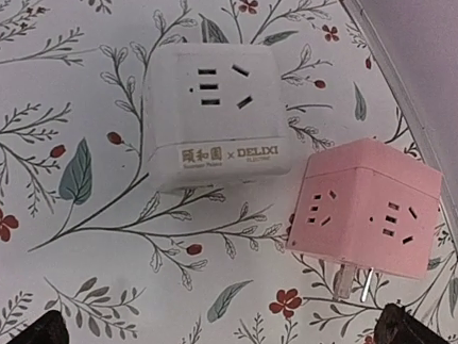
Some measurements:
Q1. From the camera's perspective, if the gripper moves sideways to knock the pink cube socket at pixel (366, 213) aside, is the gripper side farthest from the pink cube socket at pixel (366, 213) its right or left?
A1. Left.

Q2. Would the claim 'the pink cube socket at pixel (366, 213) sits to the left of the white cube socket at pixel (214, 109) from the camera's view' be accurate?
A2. No.

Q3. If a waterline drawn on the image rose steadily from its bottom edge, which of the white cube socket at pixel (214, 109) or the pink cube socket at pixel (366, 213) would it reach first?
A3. The pink cube socket.

